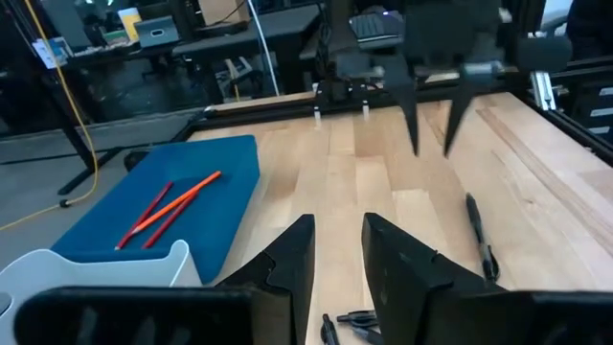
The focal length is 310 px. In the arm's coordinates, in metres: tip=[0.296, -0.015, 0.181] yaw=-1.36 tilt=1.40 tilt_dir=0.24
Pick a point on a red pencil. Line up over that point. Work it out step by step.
Red pencil: pixel (186, 202)
Spot straight below the gripper: below the picture
Gap right in the picture ≈ -0.232 m
Gap up in the picture ≈ 0.312 m
Picture right, in the arm's axes = (cos(yaw), sin(yaw)) = (cos(-1.36), sin(-1.36)) = (0.209, -0.978)
Picture up, in the arm's axes = (-sin(yaw), cos(yaw)) = (0.978, 0.209)
Move = gap right × picture right + gap up × picture up = -0.232 × (0.209, -0.978) + 0.312 × (0.978, 0.209) = (0.257, 0.292) m
Target = tip + move = (0.296, -0.015) + (0.257, 0.292) = (0.553, 0.277) m
Distance to move = √(0.257² + 0.292²) = 0.389 m
Already lined up (within 0.02 m)? 0.389 ≥ 0.02, so no
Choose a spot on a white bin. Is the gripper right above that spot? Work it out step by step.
White bin: pixel (41, 271)
Spot straight below the gripper: below the picture
Gap right in the picture ≈ -0.313 m
Gap up in the picture ≈ 0.141 m
Picture right, in the arm's axes = (cos(yaw), sin(yaw)) = (cos(-1.36), sin(-1.36)) = (0.209, -0.978)
Picture up, in the arm's axes = (-sin(yaw), cos(yaw)) = (0.978, 0.209)
Move = gap right × picture right + gap up × picture up = -0.313 × (0.209, -0.978) + 0.141 × (0.978, 0.209) = (0.072, 0.336) m
Target = tip + move = (0.296, -0.015) + (0.072, 0.336) = (0.368, 0.321) m
Distance to move = √(0.072² + 0.336²) = 0.344 m
Lined up (within 0.02 m)? 0.344 ≥ 0.02, so no
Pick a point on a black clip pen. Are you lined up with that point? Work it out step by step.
Black clip pen: pixel (490, 264)
Spot straight below the gripper: below the picture
Gap right in the picture ≈ 0.142 m
Gap up in the picture ≈ 0.131 m
Picture right, in the arm's axes = (cos(yaw), sin(yaw)) = (cos(-1.36), sin(-1.36)) = (0.209, -0.978)
Picture up, in the arm's axes = (-sin(yaw), cos(yaw)) = (0.978, 0.209)
Move = gap right × picture right + gap up × picture up = 0.142 × (0.209, -0.978) + 0.131 × (0.978, 0.209) = (0.158, -0.111) m
Target = tip + move = (0.296, -0.015) + (0.158, -0.111) = (0.454, -0.126) m
Distance to move = √(0.158² + (-0.111)²) = 0.193 m
Lined up (within 0.02 m)? 0.193 ≥ 0.02, so no
